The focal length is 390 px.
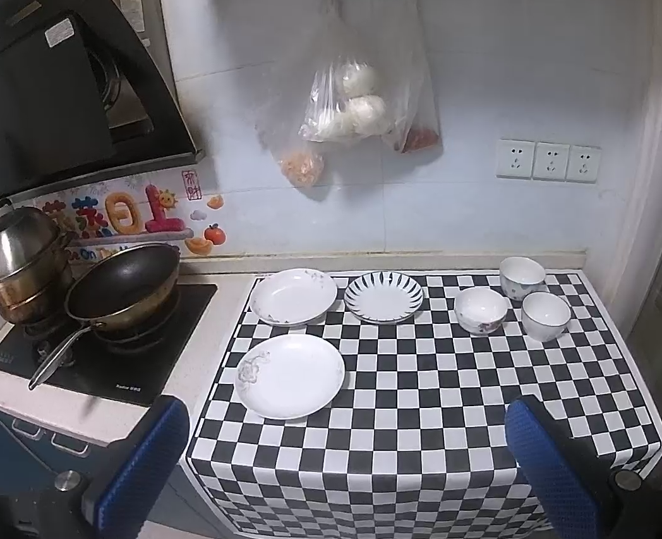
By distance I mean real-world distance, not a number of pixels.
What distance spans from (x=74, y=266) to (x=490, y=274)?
1280 millimetres

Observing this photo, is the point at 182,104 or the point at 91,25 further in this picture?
the point at 182,104

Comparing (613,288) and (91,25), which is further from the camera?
(613,288)

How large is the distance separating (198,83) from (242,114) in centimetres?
12.7

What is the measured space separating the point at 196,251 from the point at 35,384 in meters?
0.591

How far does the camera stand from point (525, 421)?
3.91 inches

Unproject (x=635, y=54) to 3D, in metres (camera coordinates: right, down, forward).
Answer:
(0.666, -0.489, 0.557)

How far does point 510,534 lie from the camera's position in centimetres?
63.2

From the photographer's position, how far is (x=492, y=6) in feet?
1.909

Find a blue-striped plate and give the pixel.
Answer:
(384, 297)

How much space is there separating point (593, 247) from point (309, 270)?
2.472ft

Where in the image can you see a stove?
(103, 341)

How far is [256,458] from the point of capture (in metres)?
0.564

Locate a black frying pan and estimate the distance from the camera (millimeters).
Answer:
(125, 288), 893 millimeters

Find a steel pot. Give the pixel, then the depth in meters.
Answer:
[18,256], 0.736 meters

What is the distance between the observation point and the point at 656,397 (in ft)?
2.059

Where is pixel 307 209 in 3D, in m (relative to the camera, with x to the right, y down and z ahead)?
(-0.055, -0.141, 0.911)

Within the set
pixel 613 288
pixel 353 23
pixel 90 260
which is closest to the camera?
pixel 353 23

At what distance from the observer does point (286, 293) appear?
3.048ft

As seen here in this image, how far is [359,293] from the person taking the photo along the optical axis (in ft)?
2.941

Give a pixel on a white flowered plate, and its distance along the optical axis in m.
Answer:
[290,376], 0.707 m

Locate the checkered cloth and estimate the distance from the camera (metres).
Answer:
[406,411], 0.615 metres

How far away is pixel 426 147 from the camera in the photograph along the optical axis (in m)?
0.756
